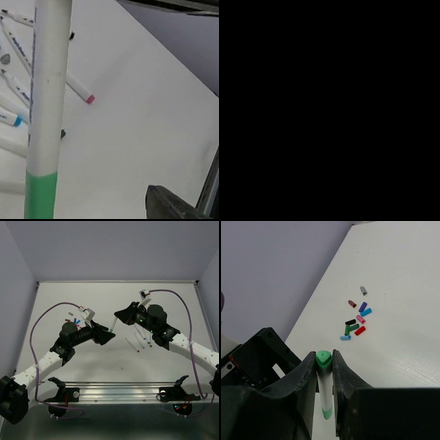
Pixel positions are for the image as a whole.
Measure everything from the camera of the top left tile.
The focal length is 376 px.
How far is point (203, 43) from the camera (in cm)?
71.7
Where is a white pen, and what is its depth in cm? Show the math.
Location: (46, 78)
Opposite edges: (30, 109), (62, 111)
Span in the image = √((62 − 30)² + (111 − 109)²) = 32 px
Actual span ≈ 1.2 cm
Distance = focal length × actual span / span in the image = 376 × 1.2 / 32 = 14.1 cm
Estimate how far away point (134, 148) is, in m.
0.511
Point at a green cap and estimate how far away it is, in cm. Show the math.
Location: (40, 208)
Opposite edges: (25, 206), (54, 208)
Span in the image = √((54 − 25)² + (208 − 206)²) = 29 px
Actual span ≈ 1.1 cm
Distance = focal length × actual span / span in the image = 376 × 1.1 / 29 = 14.3 cm
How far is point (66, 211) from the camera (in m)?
0.403
